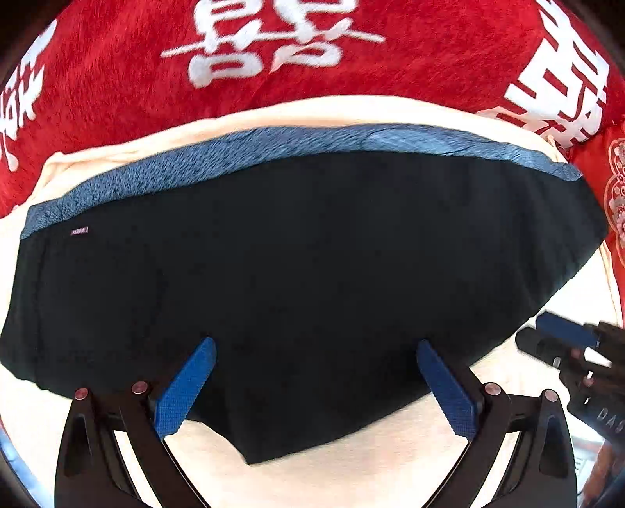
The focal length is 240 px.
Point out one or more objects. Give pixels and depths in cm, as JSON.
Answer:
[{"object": "black pants", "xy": [297, 274], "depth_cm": 13.2}, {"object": "cream sheet", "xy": [351, 465], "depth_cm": 10.5}, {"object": "blue patterned waistband", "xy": [313, 143], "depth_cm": 15.0}]

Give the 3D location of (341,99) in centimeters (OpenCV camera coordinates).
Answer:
(2.4, -14.7, 17.6)

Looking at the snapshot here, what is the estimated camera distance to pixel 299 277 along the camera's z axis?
5.19 inches

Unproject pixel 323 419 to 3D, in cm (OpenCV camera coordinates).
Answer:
(0.5, 8.1, 11.1)

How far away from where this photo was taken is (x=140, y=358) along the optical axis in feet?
0.364

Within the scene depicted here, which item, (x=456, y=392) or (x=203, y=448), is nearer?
(x=456, y=392)

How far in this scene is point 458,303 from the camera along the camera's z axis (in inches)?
5.27

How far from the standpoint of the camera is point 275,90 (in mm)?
173

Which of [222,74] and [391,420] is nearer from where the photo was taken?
[391,420]

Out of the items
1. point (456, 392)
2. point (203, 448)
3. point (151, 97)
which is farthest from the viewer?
point (151, 97)

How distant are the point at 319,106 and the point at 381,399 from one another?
0.219 m

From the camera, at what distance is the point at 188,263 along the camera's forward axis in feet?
0.419

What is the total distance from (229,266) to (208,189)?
0.182 feet

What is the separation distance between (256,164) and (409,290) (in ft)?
0.411

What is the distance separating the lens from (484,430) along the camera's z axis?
0.146 ft

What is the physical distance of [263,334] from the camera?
0.402ft

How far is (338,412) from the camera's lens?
112mm

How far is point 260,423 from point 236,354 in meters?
0.041
